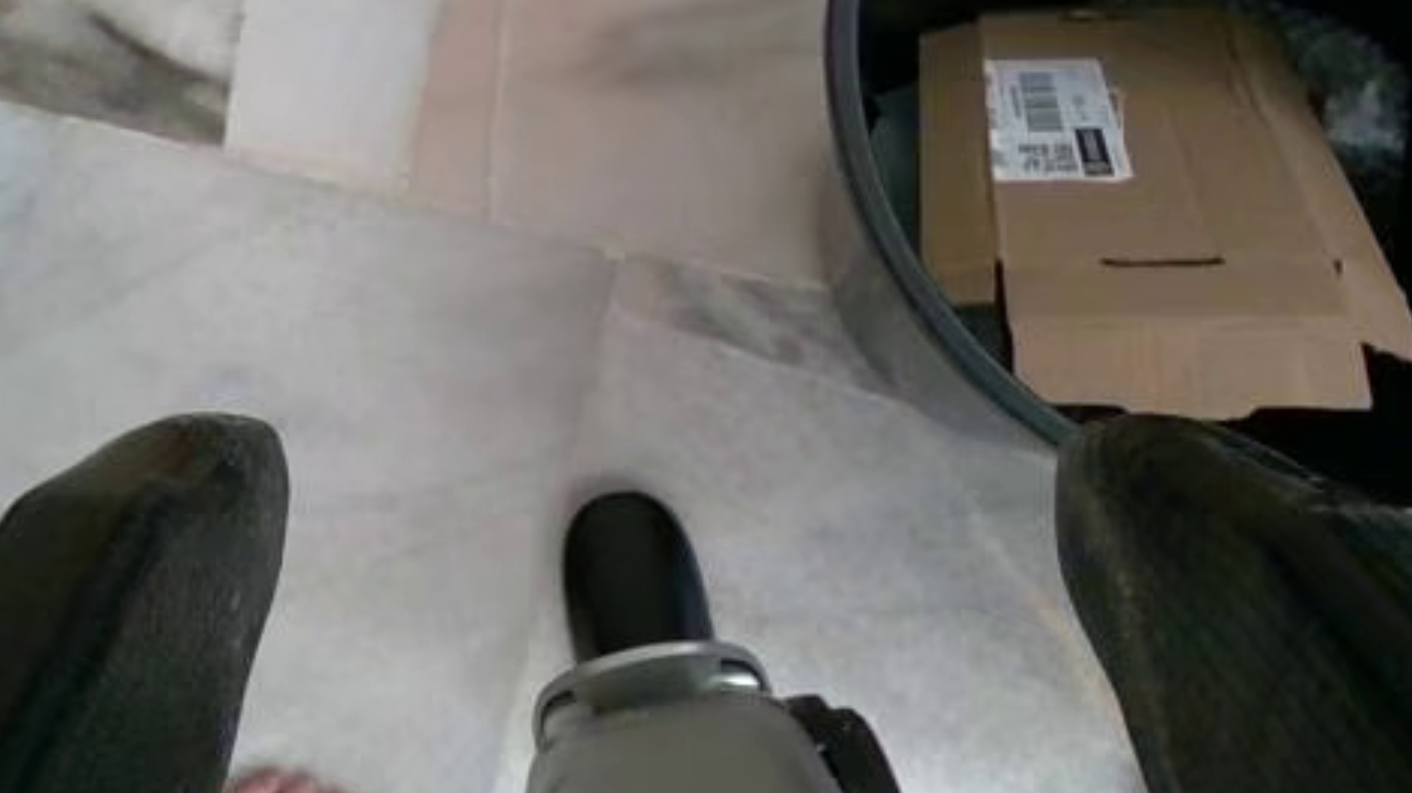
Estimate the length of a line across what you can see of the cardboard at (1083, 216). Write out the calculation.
True size ~ 15.4 cm
Edges: (922, 224), (1360, 205)
Size in the image = sqrt((1360 - 922)**2 + (224 - 205)**2) = 438 px
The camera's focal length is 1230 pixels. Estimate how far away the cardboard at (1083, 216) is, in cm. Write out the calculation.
Depth = focal length * true size / size in the image = 1230 * 15.4 / 438 = 43.2 cm
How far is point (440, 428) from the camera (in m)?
0.650
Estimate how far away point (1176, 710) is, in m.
0.086
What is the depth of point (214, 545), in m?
0.083
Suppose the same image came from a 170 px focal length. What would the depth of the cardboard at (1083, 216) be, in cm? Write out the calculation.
Depth = focal length * true size / size in the image = 170 * 15.4 / 438 = 6.0 cm
